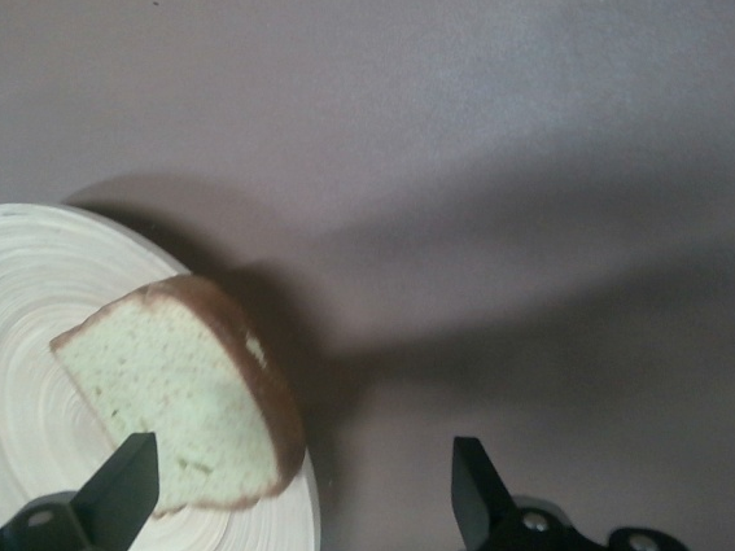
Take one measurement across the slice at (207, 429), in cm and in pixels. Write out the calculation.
Physical size ≈ 10.9 cm
Edges: (125, 296), (254, 503)
Size in the image = √((254 - 125)² + (503 - 296)²) = 244 px
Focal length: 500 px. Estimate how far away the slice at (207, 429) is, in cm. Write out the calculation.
Distance = focal length × physical size / size in the image = 500 × 10.9 / 244 = 22.3 cm
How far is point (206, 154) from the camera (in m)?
0.251
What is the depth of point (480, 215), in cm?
21.2
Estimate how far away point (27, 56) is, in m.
0.276
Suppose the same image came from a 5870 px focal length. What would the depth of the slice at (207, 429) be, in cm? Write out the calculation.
Distance = focal length × physical size / size in the image = 5870 × 10.9 / 244 = 262.2 cm
